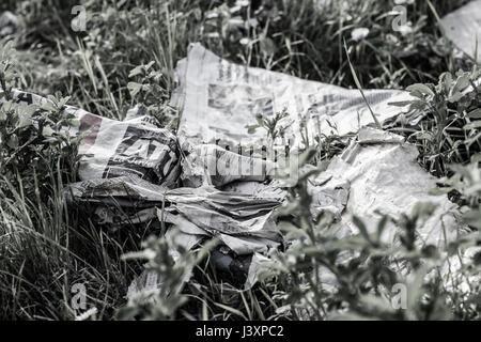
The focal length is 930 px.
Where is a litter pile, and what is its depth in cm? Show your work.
Pixel: (249, 162)
Opposite edges: (18, 102), (432, 179)
Apparent size = √((432 − 18)² + (179 − 102)²) = 421 px
Physical size ≈ 68.0 cm
Distance from the camera = focal length × physical size ÷ apparent size = 930 × 68.0 ÷ 421 = 150.2 cm
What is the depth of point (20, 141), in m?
1.478
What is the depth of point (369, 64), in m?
1.872
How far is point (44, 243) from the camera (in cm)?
137.7
